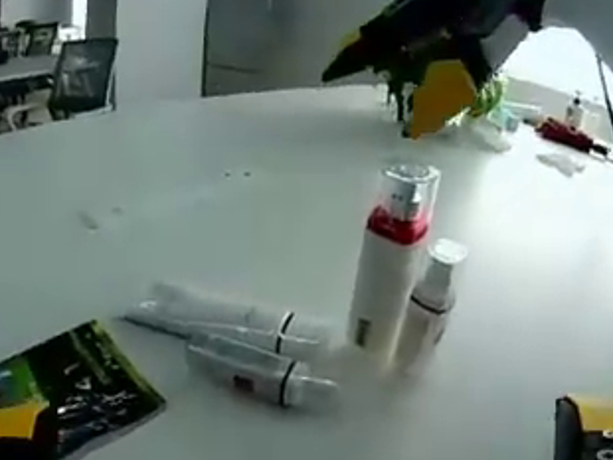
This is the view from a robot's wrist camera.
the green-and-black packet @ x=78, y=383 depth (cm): 27.2
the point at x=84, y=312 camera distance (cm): 34.8
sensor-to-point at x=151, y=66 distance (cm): 268.6
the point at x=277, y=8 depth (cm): 310.7
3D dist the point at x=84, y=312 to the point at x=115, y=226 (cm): 16.9
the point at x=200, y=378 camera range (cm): 30.6
